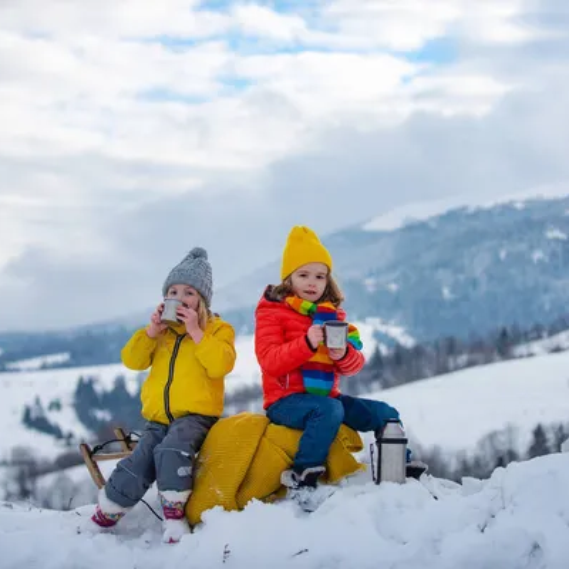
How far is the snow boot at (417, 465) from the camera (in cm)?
800.8
